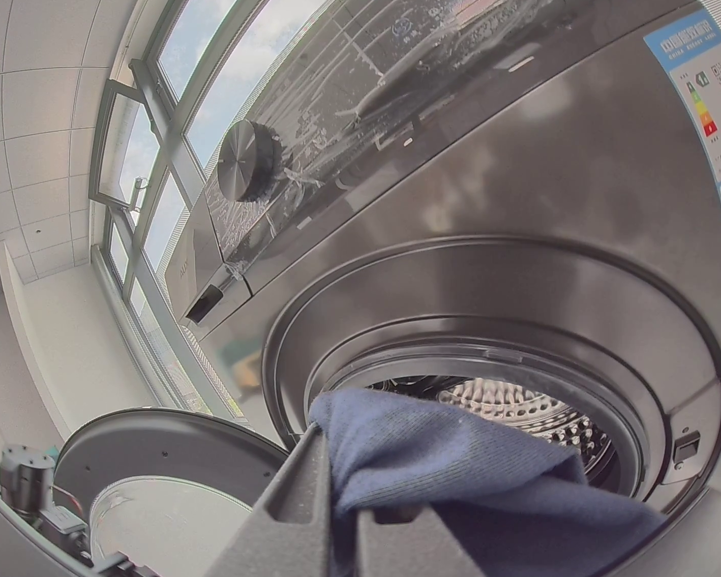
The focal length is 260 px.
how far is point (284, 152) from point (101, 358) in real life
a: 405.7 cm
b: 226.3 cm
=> a: 405.7 cm
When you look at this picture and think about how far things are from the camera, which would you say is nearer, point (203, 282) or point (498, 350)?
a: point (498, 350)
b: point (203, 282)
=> a: point (498, 350)
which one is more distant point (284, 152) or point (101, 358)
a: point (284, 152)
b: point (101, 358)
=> b: point (101, 358)
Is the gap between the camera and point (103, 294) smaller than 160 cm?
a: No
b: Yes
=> a: No
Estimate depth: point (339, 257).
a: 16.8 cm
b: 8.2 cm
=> a: 16.8 cm
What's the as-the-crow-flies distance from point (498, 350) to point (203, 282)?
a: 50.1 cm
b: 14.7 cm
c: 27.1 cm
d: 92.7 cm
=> c: 27.1 cm
